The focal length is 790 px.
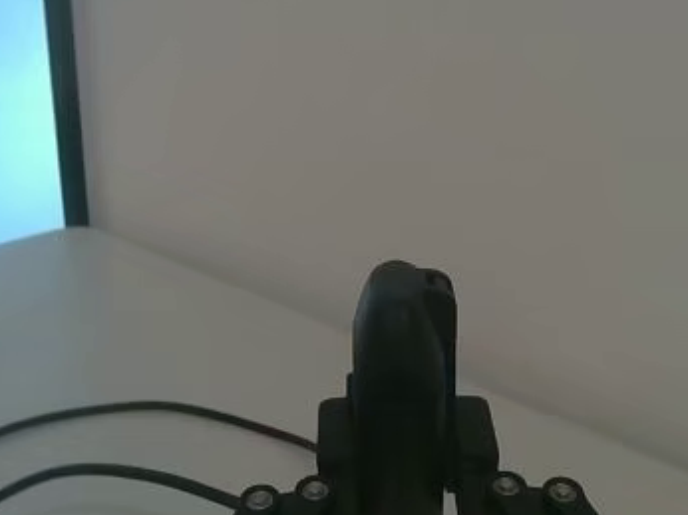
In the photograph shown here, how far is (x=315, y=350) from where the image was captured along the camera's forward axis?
52.0cm

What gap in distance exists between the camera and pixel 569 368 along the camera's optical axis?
0.479m

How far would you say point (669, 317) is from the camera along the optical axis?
16.92 inches

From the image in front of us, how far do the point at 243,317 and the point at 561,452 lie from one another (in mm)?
253

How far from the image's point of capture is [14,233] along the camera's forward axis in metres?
1.085

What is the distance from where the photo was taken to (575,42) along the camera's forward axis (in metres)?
0.430

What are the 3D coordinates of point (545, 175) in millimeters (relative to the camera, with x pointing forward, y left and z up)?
(461, -120, 48)

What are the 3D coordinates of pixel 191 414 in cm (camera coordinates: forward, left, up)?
(44.1, 8.5, -8.8)

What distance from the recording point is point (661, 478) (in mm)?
400

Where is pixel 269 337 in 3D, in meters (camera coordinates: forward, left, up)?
(0.539, 0.051, -0.055)

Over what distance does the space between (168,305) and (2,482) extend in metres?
0.219

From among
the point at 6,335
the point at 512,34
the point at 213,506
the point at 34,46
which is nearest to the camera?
the point at 213,506

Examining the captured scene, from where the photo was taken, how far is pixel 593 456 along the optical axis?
413mm

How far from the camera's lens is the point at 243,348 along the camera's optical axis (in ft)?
1.711

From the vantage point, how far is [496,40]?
462 mm

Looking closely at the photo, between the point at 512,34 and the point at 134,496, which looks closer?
the point at 134,496

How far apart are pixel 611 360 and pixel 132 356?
0.298 meters

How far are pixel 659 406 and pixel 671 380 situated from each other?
0.018 m

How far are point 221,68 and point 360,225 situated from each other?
0.184 m

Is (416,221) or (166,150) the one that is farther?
(166,150)

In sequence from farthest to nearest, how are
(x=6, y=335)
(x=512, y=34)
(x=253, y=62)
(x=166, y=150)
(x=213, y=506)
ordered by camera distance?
(x=166, y=150), (x=253, y=62), (x=6, y=335), (x=512, y=34), (x=213, y=506)

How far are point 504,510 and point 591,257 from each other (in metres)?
0.333

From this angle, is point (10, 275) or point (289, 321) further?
point (10, 275)
